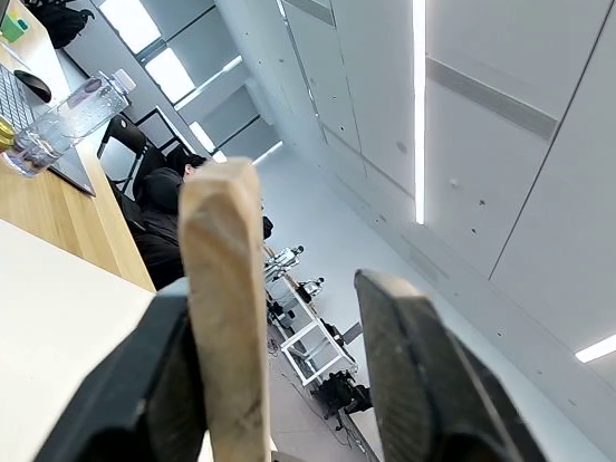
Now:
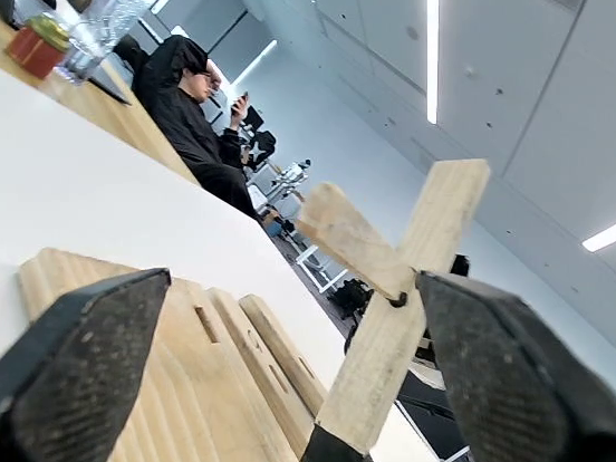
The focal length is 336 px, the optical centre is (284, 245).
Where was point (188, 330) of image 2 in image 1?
out of view
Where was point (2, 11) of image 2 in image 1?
out of view
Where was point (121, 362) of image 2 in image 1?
on the gripper
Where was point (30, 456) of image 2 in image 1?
on the gripper
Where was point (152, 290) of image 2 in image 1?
on the gripper
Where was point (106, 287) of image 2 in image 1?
on the gripper
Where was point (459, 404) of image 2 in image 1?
on the gripper
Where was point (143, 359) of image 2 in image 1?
on the gripper
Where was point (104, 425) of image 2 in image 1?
on the gripper
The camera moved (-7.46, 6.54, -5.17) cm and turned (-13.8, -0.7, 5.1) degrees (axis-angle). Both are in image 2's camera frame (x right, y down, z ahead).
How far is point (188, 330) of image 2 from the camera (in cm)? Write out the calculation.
Same point in image 1: out of view, so can't triangulate
Depth ~ 25.0 cm
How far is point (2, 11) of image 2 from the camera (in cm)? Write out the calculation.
Same point in image 1: out of view, so can't triangulate
Depth ~ 51.3 cm
